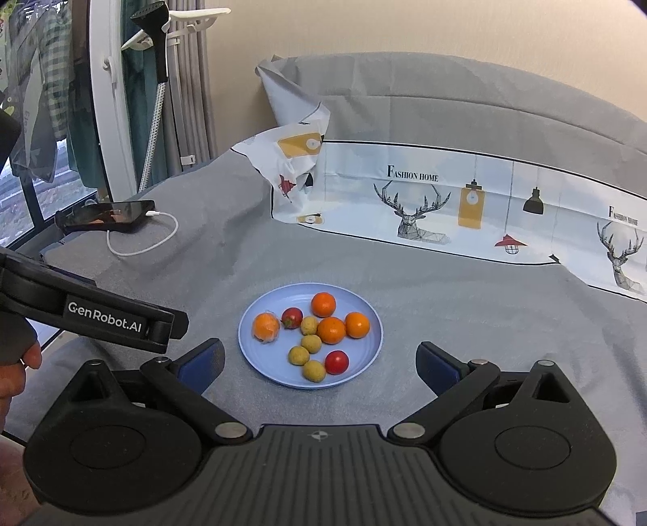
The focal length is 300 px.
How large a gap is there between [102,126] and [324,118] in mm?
864

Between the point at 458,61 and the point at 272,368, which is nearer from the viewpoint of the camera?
the point at 272,368

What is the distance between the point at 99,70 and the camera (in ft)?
2.30

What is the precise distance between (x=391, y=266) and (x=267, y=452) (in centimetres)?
54.2

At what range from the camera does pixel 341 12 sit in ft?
2.21

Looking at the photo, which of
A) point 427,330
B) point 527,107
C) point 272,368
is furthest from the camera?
point 527,107

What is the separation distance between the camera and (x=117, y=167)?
93.6 centimetres

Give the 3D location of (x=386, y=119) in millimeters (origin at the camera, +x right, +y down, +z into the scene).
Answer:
(160, -371, 662)

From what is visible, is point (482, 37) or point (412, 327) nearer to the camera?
point (412, 327)

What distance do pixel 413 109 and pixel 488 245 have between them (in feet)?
1.20

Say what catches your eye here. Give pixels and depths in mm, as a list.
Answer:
- blue plate (366,356): 382 mm

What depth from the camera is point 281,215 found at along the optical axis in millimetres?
711

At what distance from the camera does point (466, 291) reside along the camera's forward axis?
50.0 cm

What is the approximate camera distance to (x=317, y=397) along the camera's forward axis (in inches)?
13.46

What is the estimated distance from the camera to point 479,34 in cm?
56.7

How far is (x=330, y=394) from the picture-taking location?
34.6 centimetres

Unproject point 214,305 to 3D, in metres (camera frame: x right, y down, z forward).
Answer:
(-0.174, 0.055, 0.475)

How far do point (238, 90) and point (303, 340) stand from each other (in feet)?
3.18
